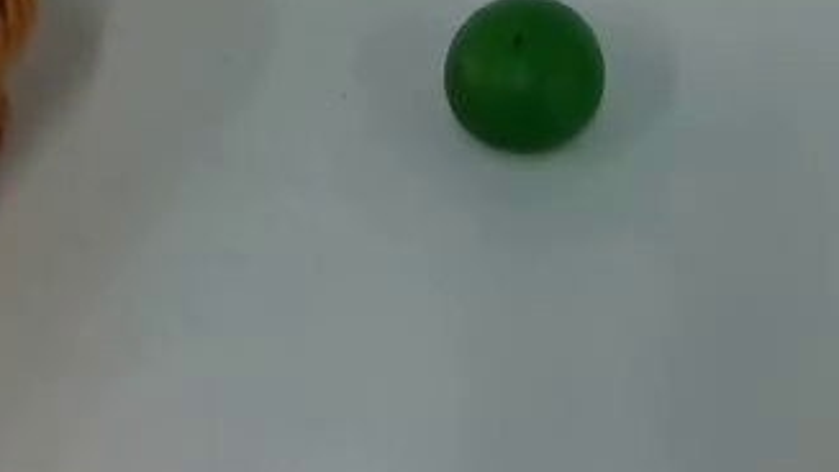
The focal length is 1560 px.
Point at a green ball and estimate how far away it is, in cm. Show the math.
Location: (527, 60)
Opposite edges: (445, 74), (604, 74)
Span in the image = 604 - 445 = 159 px
Physical span ~ 4.4 cm
Depth = focal length * physical span / span in the image = 1560 * 4.4 / 159 = 43.2 cm
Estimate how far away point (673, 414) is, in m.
0.412
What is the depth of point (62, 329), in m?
0.432
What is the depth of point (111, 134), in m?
0.458
